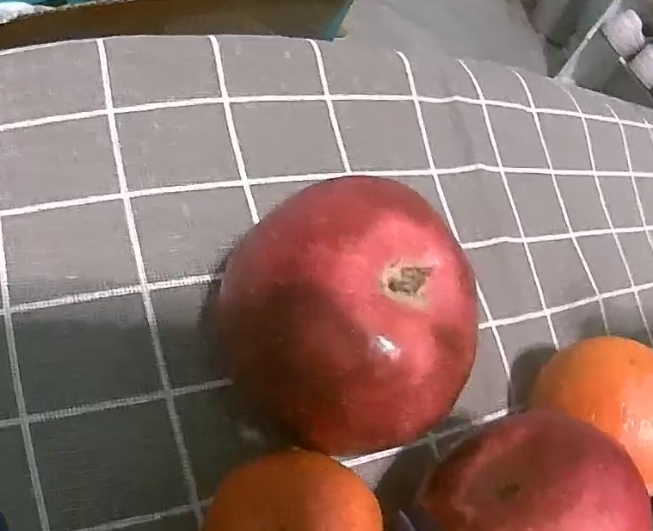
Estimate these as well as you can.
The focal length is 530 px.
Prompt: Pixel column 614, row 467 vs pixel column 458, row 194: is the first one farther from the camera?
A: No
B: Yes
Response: A: No

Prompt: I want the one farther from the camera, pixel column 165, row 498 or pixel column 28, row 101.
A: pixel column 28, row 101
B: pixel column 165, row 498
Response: A: pixel column 28, row 101

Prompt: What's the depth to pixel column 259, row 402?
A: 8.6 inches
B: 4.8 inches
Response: B: 4.8 inches

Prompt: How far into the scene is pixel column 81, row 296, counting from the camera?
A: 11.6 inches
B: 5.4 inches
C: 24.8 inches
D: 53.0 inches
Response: B: 5.4 inches

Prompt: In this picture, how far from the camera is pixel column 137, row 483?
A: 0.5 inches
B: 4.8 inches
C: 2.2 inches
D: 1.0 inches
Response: B: 4.8 inches

